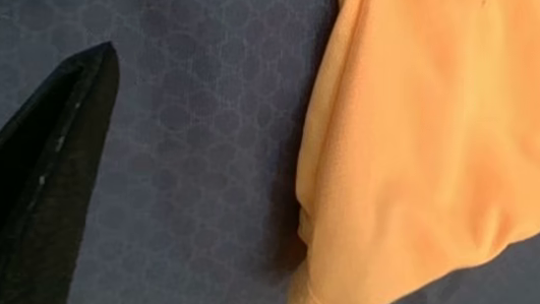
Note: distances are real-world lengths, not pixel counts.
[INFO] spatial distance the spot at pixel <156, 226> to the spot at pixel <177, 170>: 0.6 inches
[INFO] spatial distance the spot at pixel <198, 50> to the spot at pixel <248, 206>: 2.0 inches
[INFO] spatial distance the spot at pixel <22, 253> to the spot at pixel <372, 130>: 4.9 inches
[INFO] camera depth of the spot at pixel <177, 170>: 6.7 inches
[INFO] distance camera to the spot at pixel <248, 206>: 7.3 inches
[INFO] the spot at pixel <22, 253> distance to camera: 3.1 inches
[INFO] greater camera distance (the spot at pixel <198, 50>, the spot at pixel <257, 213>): The spot at pixel <257, 213>
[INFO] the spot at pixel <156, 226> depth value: 6.9 inches
